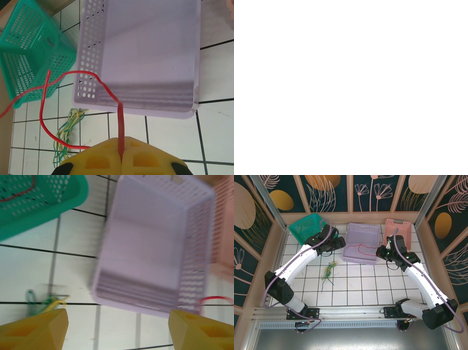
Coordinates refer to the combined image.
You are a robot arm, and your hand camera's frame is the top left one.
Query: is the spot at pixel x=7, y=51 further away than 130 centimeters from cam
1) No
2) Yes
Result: 1)
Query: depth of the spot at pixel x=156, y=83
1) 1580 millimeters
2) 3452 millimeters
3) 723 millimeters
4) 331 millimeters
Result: 4)
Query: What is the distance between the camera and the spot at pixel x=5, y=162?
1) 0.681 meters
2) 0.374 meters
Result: 1)
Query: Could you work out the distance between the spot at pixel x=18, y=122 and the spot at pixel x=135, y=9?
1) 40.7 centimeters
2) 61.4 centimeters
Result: 2)
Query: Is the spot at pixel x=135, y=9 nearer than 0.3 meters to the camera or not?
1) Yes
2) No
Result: 2)
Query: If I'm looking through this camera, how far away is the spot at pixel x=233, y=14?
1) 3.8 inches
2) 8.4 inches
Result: 2)
